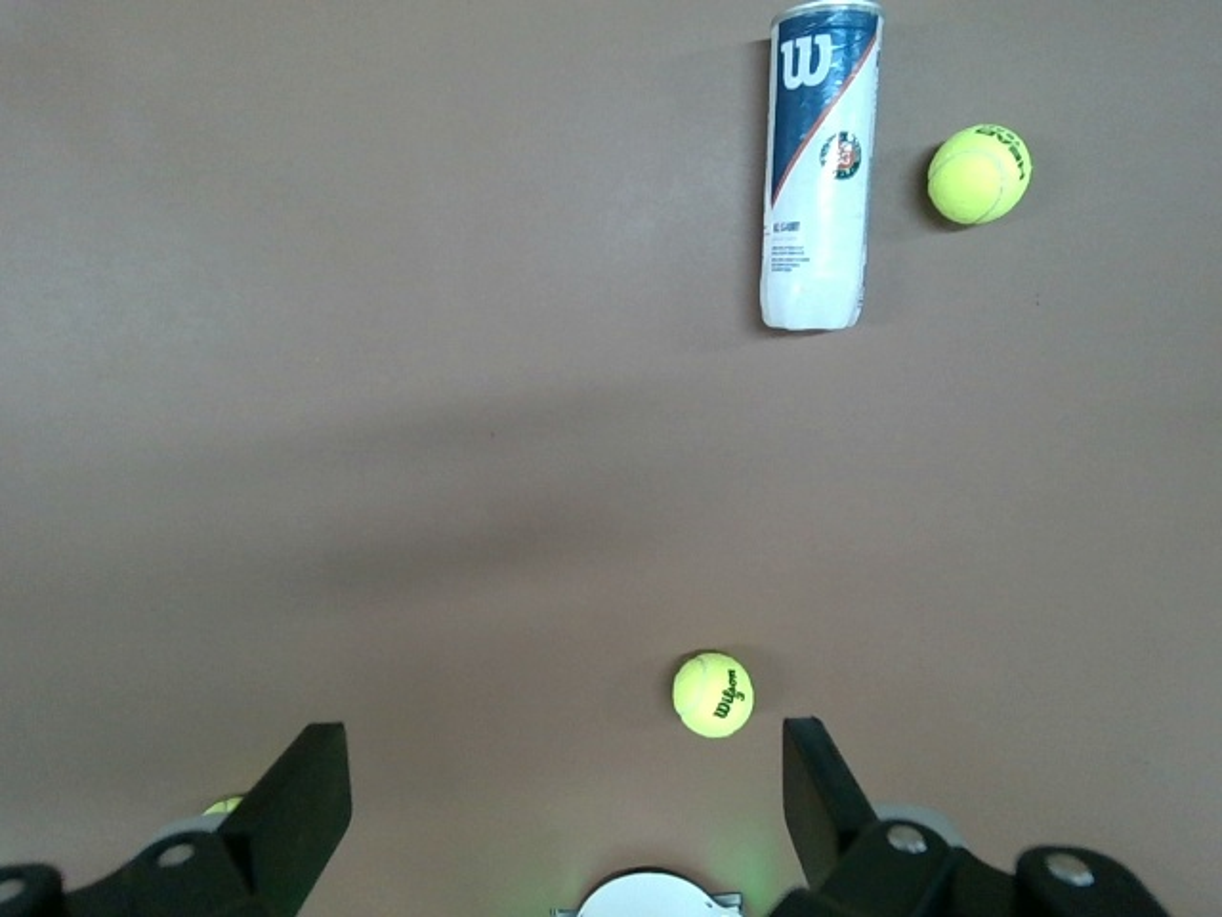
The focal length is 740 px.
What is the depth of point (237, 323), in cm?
59.6
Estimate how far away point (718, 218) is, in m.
0.570
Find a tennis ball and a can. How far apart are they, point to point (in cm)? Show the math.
Tennis ball: at (982, 167), depth ≈ 50.3 cm
Can: at (825, 42), depth ≈ 47.4 cm
Gap across the image ≈ 13.5 cm
Depth gap = 50.3 − 47.4 = 2.9 cm
Total distance = √(gap across the image² + depth gap²) = √(13.5² + 2.9²) = 13.8 cm
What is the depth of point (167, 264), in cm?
58.6
